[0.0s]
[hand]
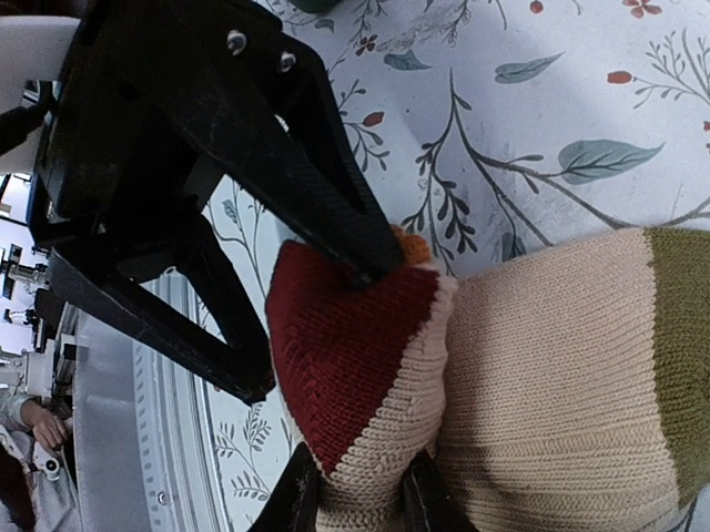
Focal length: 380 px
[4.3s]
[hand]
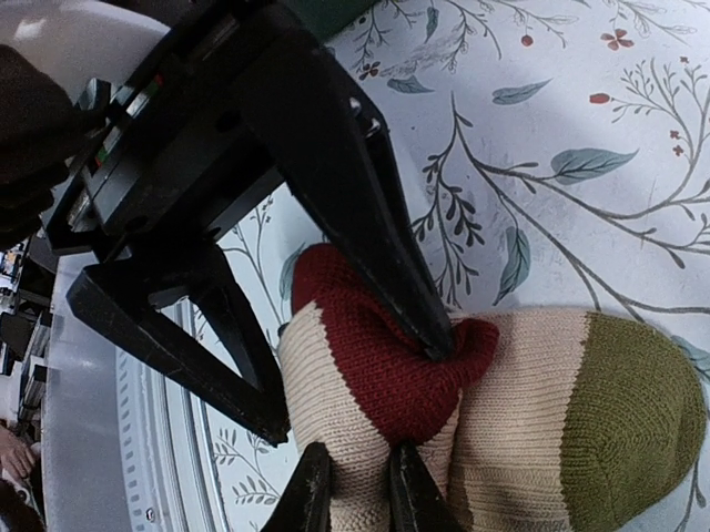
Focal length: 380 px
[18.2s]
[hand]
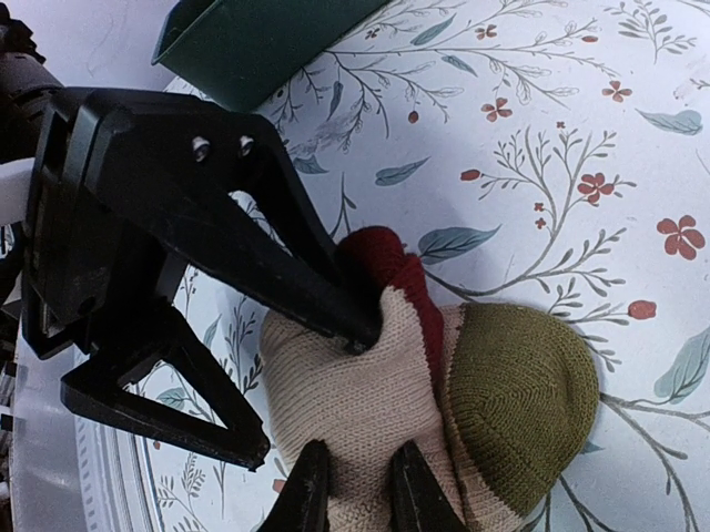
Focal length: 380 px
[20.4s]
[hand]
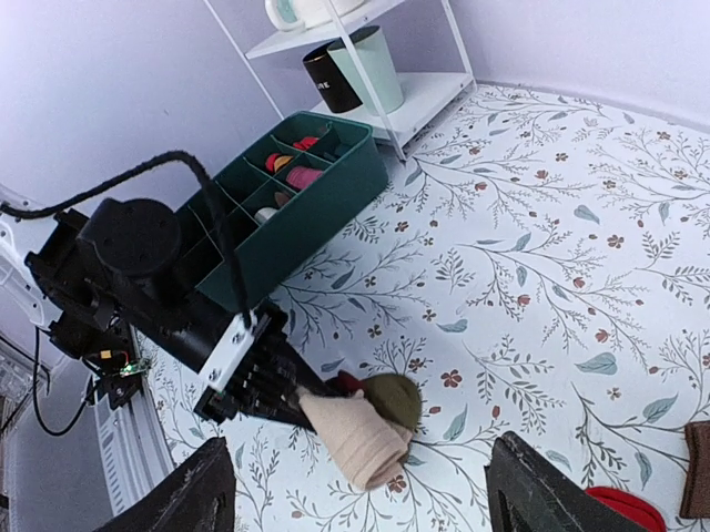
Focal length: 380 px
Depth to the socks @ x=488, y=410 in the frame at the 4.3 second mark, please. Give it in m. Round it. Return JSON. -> {"result_m": 0.09}
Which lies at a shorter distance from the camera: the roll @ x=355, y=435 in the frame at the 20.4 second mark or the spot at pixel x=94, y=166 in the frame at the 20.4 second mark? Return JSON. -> {"result": "roll @ x=355, y=435 in the frame at the 20.4 second mark"}
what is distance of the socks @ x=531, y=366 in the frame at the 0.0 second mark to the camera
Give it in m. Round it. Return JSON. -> {"result_m": 0.08}
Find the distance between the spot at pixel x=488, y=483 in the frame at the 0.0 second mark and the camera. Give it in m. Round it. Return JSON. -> {"result_m": 0.08}
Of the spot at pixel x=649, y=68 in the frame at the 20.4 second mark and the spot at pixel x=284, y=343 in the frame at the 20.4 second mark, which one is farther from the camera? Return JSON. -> {"result": "spot at pixel x=649, y=68 in the frame at the 20.4 second mark"}
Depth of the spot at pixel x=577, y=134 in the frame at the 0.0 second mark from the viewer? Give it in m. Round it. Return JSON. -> {"result_m": 0.10}
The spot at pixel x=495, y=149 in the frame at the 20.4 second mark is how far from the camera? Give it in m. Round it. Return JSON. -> {"result_m": 0.45}
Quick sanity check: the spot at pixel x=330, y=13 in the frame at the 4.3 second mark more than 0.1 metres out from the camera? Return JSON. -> {"result": true}
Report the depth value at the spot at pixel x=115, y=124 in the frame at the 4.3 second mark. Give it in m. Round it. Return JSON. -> {"result_m": 0.08}
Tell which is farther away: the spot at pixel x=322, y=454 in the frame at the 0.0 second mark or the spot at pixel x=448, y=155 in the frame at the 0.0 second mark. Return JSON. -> {"result": "spot at pixel x=448, y=155 in the frame at the 0.0 second mark"}
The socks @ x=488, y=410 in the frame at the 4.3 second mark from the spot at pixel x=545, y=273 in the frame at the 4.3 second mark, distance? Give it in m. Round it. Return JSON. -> {"result_m": 0.05}
